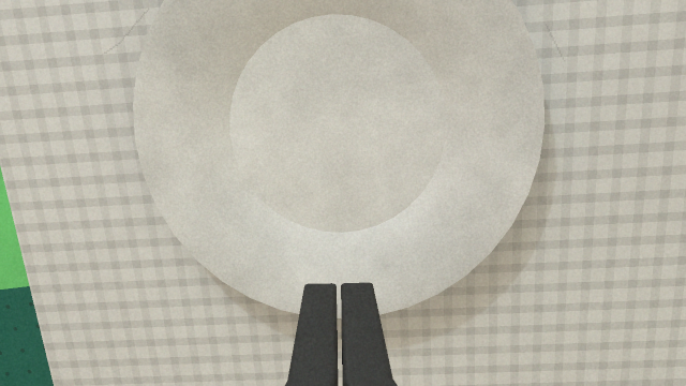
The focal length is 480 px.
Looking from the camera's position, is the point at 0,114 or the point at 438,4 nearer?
the point at 438,4

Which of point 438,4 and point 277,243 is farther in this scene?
point 277,243

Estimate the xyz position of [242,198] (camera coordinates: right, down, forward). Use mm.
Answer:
(-41, 2, 196)

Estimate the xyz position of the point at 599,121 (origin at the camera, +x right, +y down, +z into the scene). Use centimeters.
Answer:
(10.1, -2.8, 18.8)

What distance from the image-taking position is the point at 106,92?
0.638 feet

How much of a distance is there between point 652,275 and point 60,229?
0.257 m

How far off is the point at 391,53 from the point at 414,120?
27 mm

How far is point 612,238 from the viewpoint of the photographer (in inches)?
7.86

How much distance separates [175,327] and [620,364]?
0.202m

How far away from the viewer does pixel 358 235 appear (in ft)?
0.653

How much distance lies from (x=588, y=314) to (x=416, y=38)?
0.140 metres

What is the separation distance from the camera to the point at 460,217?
0.619ft

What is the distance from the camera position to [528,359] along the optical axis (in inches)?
8.46

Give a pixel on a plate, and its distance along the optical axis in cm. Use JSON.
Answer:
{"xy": [339, 139], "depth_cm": 19.1}

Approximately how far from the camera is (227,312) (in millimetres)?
216

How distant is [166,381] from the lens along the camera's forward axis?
0.743 ft

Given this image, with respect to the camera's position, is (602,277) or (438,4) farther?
(602,277)

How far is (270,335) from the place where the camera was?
0.715 ft
